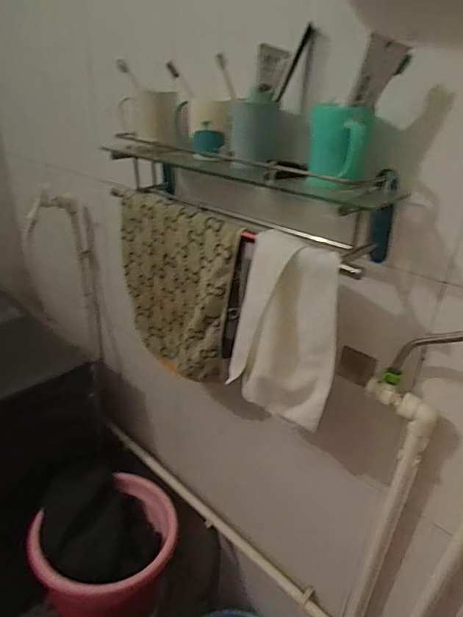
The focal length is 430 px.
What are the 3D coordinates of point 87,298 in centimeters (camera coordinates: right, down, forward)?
(-49.7, -3.4, 148.7)

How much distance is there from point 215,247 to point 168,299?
0.22 m

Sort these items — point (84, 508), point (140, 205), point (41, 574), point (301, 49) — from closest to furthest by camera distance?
point (301, 49)
point (140, 205)
point (41, 574)
point (84, 508)

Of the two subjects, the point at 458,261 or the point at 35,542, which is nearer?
the point at 458,261

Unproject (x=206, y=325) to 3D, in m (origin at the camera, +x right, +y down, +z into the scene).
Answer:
(-0.050, 0.034, 0.848)

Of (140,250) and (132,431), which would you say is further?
(132,431)

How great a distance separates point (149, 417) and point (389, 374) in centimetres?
101.6

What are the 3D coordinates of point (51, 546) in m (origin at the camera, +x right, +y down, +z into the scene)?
(-0.459, 0.606, 1.093)

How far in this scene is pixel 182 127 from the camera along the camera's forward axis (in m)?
0.81

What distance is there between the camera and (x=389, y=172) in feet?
2.09

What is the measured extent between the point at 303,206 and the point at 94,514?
0.99 metres

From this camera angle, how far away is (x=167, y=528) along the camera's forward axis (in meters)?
1.17

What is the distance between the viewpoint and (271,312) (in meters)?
0.69

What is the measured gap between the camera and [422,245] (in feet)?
2.13

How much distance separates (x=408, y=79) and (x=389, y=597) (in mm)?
1028

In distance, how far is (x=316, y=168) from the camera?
2.122 feet

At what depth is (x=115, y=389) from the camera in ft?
4.82

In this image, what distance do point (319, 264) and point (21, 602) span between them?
1476mm

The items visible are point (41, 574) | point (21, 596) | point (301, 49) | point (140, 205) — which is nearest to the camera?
point (301, 49)

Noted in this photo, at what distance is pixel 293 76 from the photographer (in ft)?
2.29

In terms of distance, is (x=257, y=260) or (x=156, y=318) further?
(x=156, y=318)

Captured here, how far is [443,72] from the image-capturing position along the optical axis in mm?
566

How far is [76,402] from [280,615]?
114.8cm
